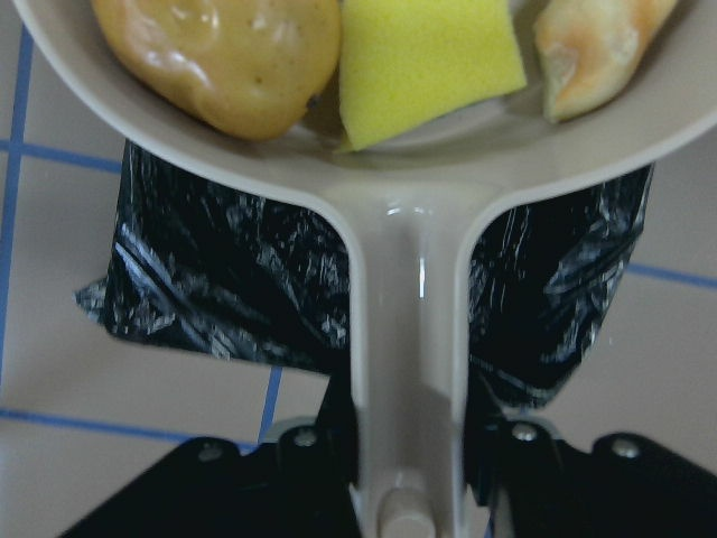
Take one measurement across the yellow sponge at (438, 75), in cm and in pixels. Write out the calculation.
Actual size ~ 6.0 cm
Edge pixels: (340, 75), (524, 75)
Size in the image = 524 - 340 = 184 px
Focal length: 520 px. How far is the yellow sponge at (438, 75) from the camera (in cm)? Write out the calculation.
Distance = focal length * actual size / size in the image = 520 * 6.0 / 184 = 17.0 cm
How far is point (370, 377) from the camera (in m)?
0.131
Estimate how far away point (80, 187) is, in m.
0.411
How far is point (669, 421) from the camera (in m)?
0.484
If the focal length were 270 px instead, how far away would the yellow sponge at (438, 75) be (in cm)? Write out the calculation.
Distance = focal length * actual size / size in the image = 270 * 6.0 / 184 = 8.8 cm
